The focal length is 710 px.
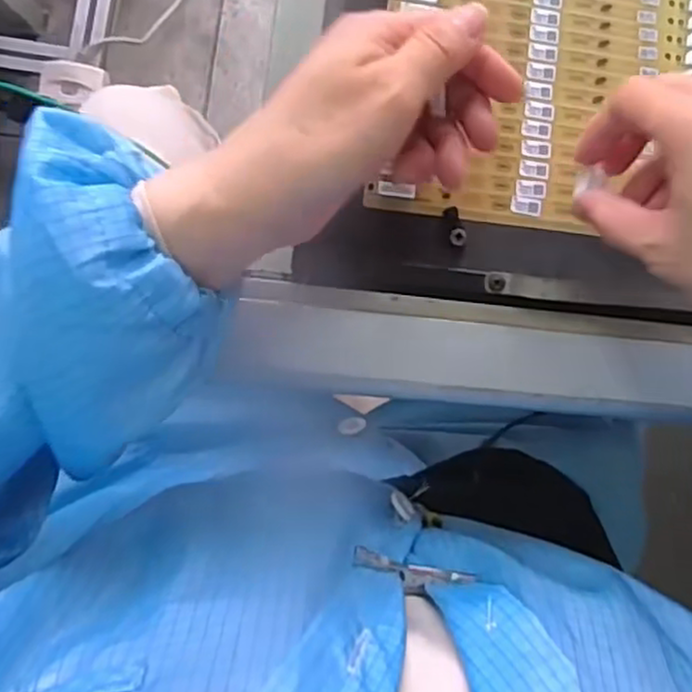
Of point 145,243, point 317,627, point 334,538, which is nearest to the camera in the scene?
point 145,243

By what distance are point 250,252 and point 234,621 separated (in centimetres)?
12.3

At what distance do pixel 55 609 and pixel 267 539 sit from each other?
78mm

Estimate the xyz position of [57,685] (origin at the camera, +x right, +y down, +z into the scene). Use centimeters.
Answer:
(-8.3, 9.6, 24.7)

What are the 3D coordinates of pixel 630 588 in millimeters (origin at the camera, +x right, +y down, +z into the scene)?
(133, 108, 341)

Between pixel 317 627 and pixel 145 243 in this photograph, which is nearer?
pixel 145 243

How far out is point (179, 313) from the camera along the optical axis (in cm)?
25.7

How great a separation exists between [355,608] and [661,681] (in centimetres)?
12.0

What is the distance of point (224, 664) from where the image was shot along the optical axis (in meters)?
0.246

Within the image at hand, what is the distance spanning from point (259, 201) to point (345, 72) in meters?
0.054

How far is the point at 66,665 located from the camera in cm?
25.6

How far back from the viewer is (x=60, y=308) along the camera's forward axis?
9.14 inches

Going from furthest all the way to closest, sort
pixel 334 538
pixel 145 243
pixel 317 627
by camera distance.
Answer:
pixel 334 538, pixel 317 627, pixel 145 243

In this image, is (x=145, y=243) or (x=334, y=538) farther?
(x=334, y=538)

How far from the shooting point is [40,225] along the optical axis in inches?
8.96

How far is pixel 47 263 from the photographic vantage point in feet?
0.750

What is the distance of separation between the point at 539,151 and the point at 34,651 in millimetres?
284

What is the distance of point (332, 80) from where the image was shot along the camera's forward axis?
237mm

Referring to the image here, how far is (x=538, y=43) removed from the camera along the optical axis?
1.094ft

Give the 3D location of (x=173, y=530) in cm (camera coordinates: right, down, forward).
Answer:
(-6.9, 7.1, 32.7)

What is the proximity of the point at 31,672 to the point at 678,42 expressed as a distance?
382 millimetres

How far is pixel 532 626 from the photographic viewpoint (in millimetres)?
274
